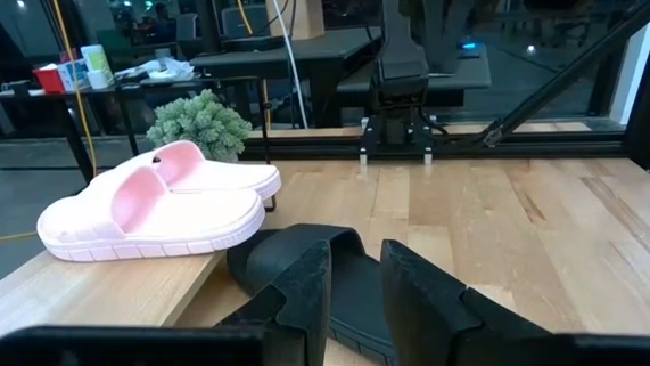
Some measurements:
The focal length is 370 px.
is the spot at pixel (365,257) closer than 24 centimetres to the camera no
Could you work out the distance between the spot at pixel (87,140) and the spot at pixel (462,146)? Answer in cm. 302.0 centimetres
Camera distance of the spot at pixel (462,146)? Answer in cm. 61.4 centimetres
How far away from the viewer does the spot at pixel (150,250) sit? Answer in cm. 36.0 centimetres
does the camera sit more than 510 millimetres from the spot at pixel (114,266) no
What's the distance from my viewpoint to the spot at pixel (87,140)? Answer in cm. 281.0 centimetres
